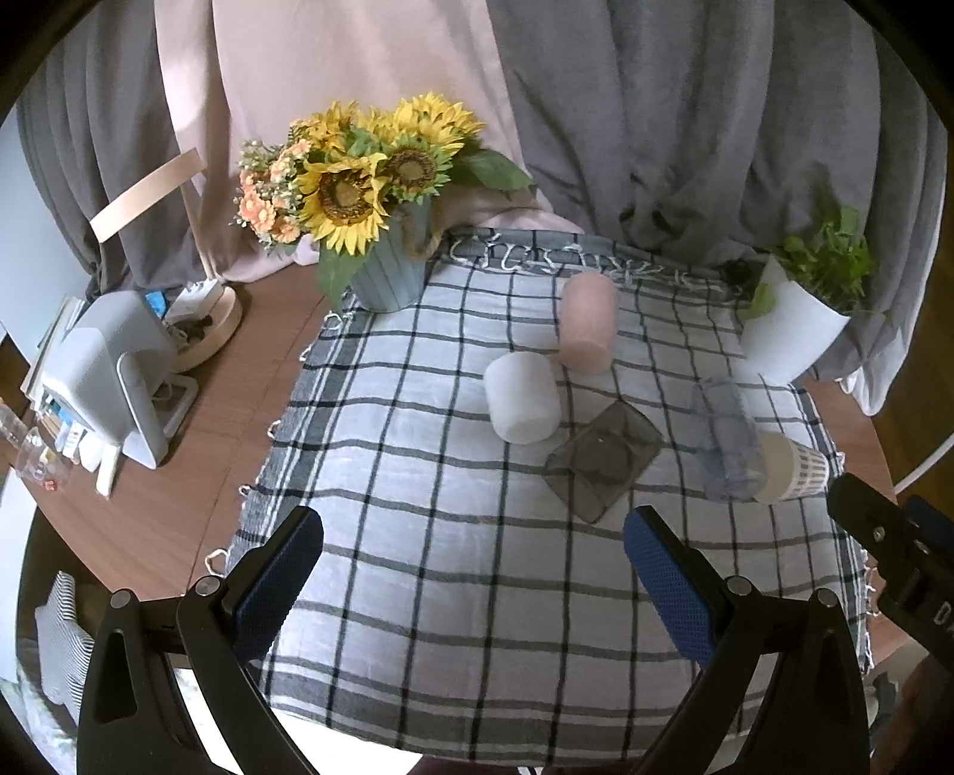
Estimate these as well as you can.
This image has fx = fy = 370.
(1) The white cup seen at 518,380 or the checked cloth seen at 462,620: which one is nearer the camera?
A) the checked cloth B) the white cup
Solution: A) the checked cloth
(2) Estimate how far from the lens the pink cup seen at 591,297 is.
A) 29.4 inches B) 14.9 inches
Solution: B) 14.9 inches
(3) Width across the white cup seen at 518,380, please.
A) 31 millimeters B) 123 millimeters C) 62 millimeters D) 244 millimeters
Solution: C) 62 millimeters
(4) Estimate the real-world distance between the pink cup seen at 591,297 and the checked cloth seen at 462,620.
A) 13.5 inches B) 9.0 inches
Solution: A) 13.5 inches
